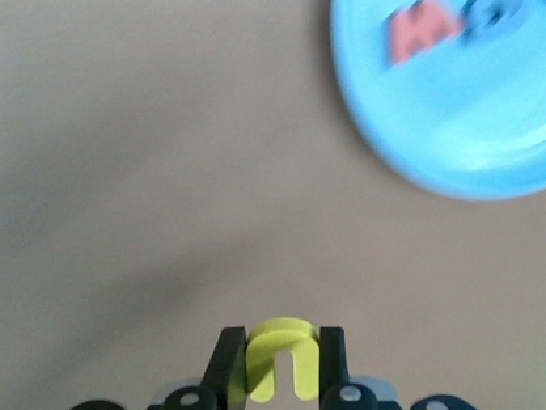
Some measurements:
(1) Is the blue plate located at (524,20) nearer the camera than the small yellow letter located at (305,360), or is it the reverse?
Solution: the small yellow letter
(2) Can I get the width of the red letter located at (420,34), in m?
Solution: 0.022m
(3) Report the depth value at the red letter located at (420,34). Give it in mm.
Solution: 241mm
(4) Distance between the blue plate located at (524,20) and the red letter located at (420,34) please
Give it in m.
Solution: 0.056m
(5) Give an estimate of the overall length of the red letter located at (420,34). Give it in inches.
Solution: 1.3in
